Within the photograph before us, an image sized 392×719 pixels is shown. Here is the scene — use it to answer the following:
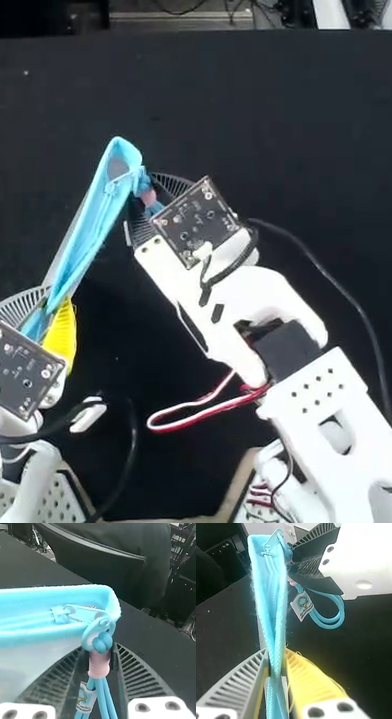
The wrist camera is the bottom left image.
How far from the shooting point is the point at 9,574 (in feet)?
1.459

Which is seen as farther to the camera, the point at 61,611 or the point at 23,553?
the point at 23,553

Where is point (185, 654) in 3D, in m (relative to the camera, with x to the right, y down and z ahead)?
(0.182, 0.069, 0.382)

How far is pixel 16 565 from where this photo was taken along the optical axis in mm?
477

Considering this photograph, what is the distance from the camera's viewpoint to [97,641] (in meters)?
0.122

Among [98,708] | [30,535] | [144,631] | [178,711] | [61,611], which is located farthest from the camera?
[30,535]

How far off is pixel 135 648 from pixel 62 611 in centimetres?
26.4

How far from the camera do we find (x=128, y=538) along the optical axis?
573 mm

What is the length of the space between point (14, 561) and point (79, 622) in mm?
442

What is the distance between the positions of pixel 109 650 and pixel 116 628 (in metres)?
0.265

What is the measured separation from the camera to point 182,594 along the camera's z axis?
1263 mm

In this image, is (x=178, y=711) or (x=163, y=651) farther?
(x=163, y=651)

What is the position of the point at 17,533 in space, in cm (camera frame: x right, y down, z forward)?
(-79.8, -87.1, 185.0)

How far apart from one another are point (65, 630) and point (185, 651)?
0.337 m

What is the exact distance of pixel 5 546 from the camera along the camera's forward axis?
1.728 ft

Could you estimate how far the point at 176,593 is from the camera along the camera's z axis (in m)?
1.281

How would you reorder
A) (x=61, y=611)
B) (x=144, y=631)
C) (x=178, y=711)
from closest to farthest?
(x=178, y=711), (x=61, y=611), (x=144, y=631)

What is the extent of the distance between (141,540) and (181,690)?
45.3cm

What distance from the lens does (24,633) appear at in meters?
0.116

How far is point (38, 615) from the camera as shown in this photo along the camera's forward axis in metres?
0.119

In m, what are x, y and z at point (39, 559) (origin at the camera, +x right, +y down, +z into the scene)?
(-0.165, -0.173, 0.521)

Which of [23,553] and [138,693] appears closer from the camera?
[138,693]

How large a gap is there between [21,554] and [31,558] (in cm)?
3.1
